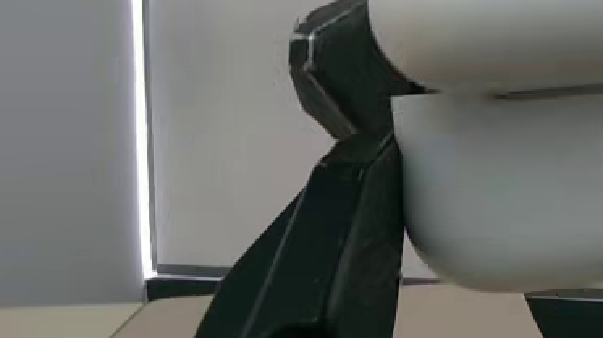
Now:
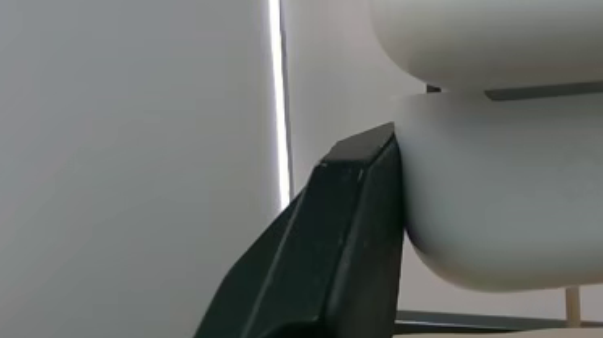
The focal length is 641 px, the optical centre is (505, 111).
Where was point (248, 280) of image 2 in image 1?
on the gripper
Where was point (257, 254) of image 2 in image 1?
on the gripper
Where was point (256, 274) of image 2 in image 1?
on the gripper
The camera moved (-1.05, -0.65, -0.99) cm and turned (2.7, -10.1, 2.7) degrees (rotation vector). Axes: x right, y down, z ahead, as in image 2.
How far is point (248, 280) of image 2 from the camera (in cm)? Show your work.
Same point in image 1: it moves with the camera, so can't triangulate
Depth by eye ~ 6.4 cm
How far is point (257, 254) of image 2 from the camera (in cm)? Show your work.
Same point in image 1: it moves with the camera, so can't triangulate
Depth by eye ~ 6.6 cm
